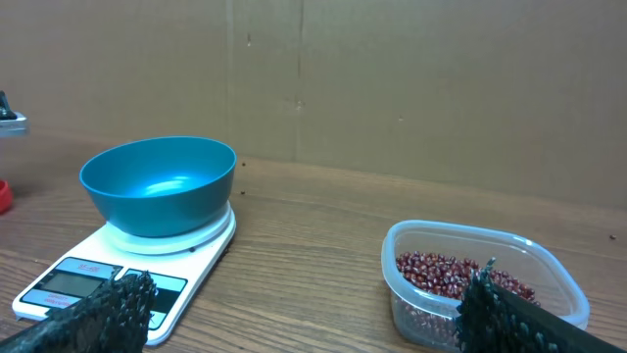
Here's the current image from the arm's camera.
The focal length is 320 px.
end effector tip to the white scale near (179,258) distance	0.285m
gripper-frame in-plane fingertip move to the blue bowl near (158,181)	left: 0.213m, down: 0.119m
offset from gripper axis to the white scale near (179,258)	left: 0.141m, down: 0.150m
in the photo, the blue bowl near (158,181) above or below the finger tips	above
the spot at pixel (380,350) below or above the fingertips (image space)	below
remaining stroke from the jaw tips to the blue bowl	0.320m
